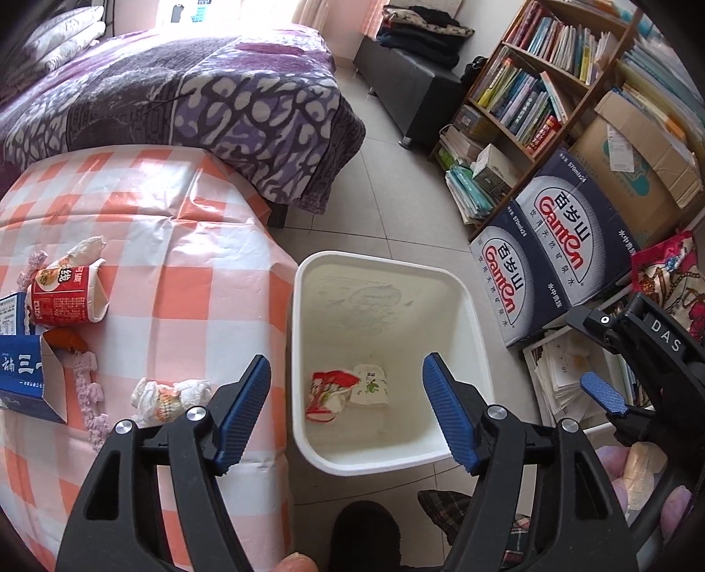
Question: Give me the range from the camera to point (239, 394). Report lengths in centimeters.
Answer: Point (239, 394) sits about 8.4 cm away.

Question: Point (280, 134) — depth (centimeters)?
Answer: 35.9 cm.

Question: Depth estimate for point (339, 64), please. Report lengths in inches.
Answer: The camera is 65.2 in from point (339, 64).

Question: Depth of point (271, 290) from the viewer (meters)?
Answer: Around 0.252 m.

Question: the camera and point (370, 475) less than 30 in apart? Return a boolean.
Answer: True

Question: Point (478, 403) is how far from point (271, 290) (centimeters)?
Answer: It comes to 21.2 cm.

